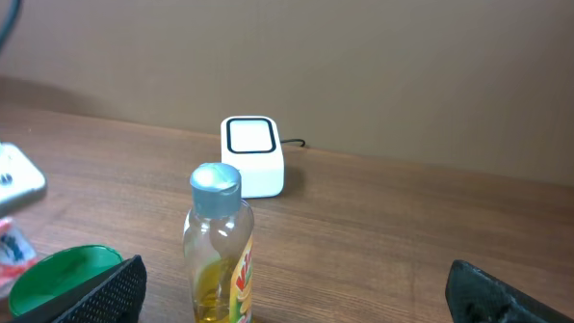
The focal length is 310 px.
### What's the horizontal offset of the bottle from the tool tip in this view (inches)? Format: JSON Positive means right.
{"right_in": -1.9}

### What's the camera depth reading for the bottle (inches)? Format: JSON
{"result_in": 7.7}

